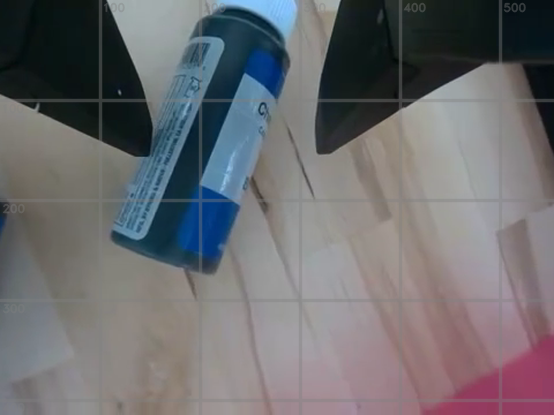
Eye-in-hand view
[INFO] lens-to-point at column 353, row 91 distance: 7.3 centimeters
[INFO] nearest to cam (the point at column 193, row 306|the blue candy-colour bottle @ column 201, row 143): The blue candy-colour bottle @ column 201, row 143
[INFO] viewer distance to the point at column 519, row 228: 18.1 centimeters
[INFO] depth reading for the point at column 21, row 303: 12.3 centimeters
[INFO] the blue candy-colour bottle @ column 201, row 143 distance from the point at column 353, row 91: 4.7 centimeters
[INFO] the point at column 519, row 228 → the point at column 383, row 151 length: 8.0 centimeters
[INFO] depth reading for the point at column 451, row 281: 17.0 centimeters
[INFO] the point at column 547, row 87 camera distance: 18.3 centimeters
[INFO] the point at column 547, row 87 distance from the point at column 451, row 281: 10.6 centimeters
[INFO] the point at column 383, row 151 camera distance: 16.3 centimeters
